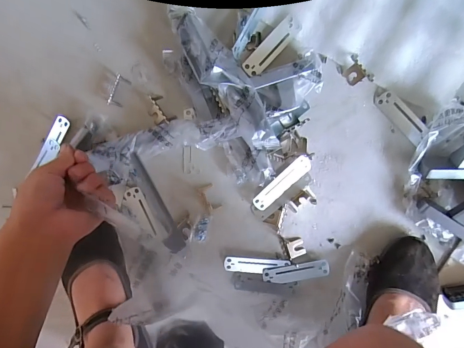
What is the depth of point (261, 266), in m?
0.460
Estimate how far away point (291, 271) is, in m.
0.459
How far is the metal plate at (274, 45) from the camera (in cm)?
43.2
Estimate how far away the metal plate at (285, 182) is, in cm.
44.6
